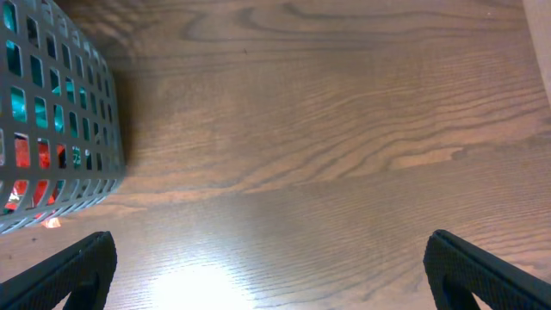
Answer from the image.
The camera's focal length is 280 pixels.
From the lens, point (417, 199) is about 42 cm away.
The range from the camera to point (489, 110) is 44 cm.
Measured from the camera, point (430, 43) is 45 cm away.
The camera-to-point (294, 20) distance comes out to 45 cm.
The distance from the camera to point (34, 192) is 21 cm.
